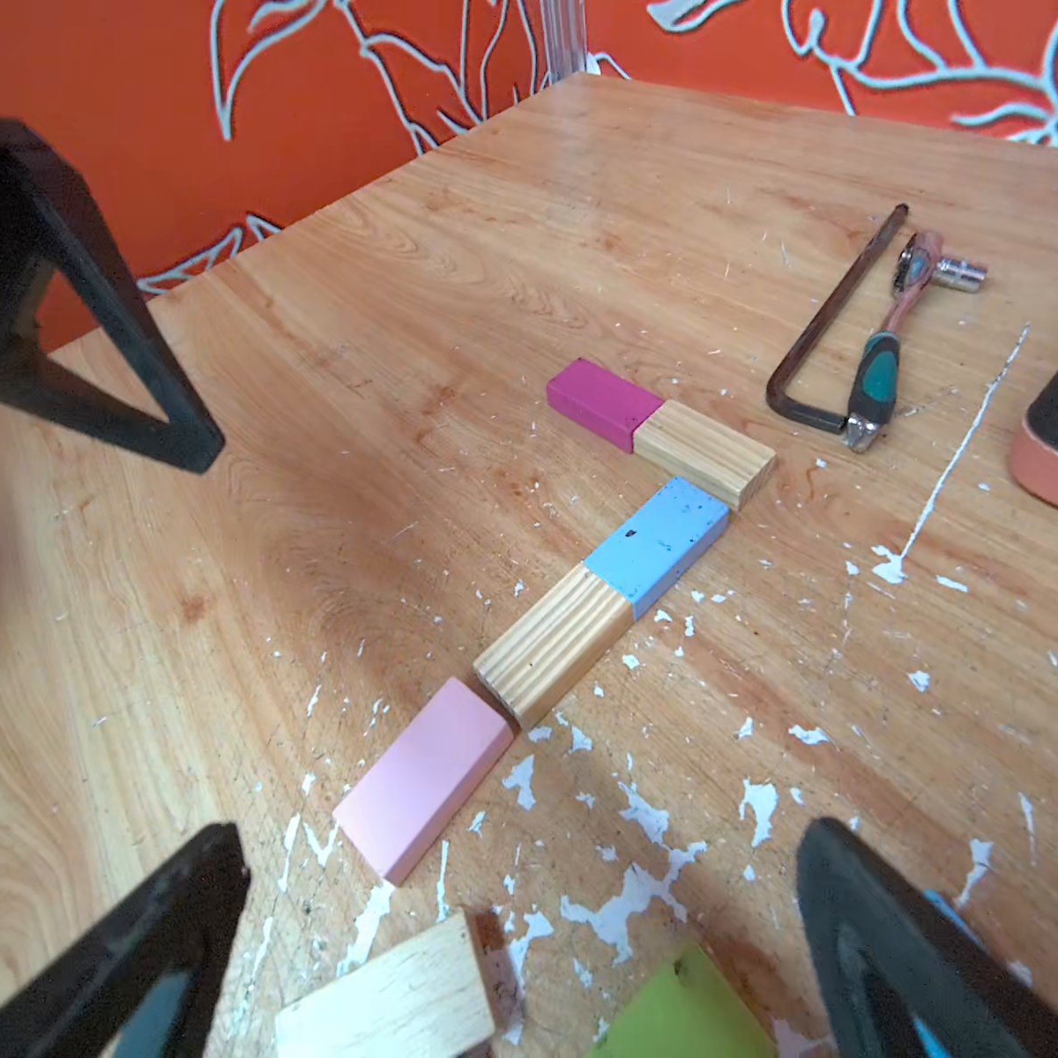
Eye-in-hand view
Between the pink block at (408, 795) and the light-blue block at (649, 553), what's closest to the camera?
In the depth comparison of the pink block at (408, 795) and the light-blue block at (649, 553), the closer one is the pink block.

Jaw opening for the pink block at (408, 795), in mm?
A gripper closing on the pink block at (408, 795) needs an opening of about 31 mm.

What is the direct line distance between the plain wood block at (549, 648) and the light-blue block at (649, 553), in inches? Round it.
The distance separating the plain wood block at (549, 648) and the light-blue block at (649, 553) is roughly 2 in.

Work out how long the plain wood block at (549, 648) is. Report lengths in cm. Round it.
The maximum extent of the plain wood block at (549, 648) is roughly 6 cm.

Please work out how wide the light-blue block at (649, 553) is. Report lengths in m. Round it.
A gripper closing on the light-blue block at (649, 553) needs an opening of about 0.03 m.

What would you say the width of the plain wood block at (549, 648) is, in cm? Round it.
The real width of the plain wood block at (549, 648) is roughly 3 cm.

